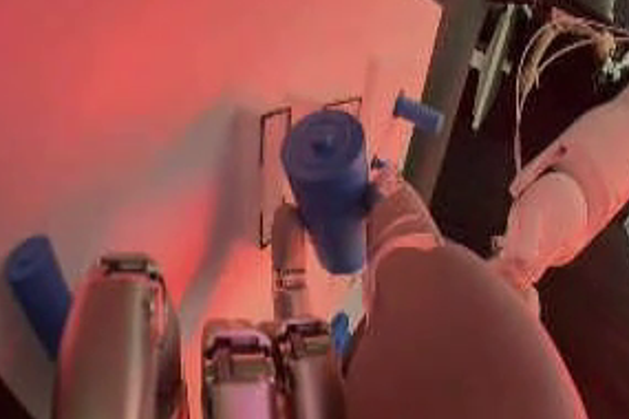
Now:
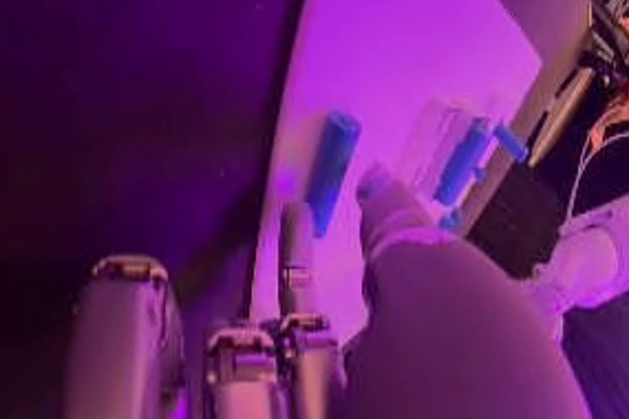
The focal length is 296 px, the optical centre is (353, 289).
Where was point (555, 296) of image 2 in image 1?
[522, 269]
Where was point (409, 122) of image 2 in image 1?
[215, 163]
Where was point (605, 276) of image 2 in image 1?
[575, 223]
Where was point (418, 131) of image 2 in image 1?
[242, 165]
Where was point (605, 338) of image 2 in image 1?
[589, 265]
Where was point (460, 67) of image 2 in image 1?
[279, 46]
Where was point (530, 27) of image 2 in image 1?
out of view
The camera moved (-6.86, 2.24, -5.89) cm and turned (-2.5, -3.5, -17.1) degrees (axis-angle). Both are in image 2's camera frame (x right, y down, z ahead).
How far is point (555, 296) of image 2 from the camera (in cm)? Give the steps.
Match in image 1: (522, 269)
Lens distortion: too large to triangulate
Depth ≈ 33.8 cm
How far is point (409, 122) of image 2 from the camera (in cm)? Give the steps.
Match in image 1: (215, 163)
Lens distortion: too large to triangulate
Depth ≈ 16.9 cm
